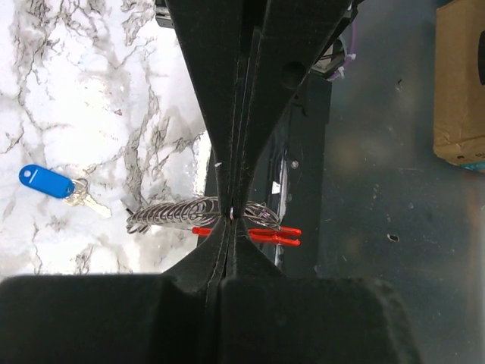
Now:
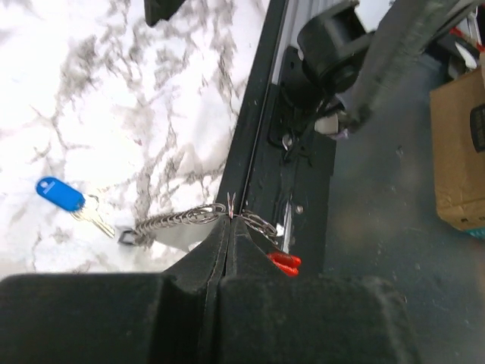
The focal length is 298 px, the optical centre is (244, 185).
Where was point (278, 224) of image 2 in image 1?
[274, 182]
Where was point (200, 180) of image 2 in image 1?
[190, 145]
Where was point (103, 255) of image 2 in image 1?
[104, 237]
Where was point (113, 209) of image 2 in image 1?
[104, 189]
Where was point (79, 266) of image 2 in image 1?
[82, 251]
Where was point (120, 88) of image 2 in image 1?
[85, 48]
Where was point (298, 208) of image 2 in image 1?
[294, 163]
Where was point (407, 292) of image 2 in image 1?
[400, 231]
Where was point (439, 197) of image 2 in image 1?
[437, 134]
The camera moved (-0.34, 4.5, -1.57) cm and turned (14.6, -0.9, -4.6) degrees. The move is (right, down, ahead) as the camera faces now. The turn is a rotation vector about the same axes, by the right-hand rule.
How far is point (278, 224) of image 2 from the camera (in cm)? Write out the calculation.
In image 1: (274, 182)
Lens distortion: small
With the camera's turn undone = (274, 182) rotated by (-14.6, 0.9, 4.6) degrees = (277, 262)
Shift in y = 262 - 224 = 38 px
Pixels from centre = 262 - 185 = 77 px
Depth = (focal length * move down - pixels from centre * move ahead) / shift = (298 * 4.5 - 77 * (-1.57)) / 38 = (1341 - (-120.89)) / 38 = 1461.89 / 38 = 38.5 cm
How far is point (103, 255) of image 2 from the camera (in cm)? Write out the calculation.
In image 1: (104, 237)
Lens distortion: small
With the camera's turn undone = (104, 237) rotated by (-14.6, 0.9, 4.6) degrees = (92, 307)
Shift in y = 307 - 255 = 52 px
Pixels from centre = 307 - 185 = 122 px
Depth = (focal length * move down - pixels from centre * move ahead) / shift = (298 * 4.5 - 122 * (-1.57)) / 52 = (1341 - (-191.54)) / 52 = 1532.54 / 52 = 29.5 cm
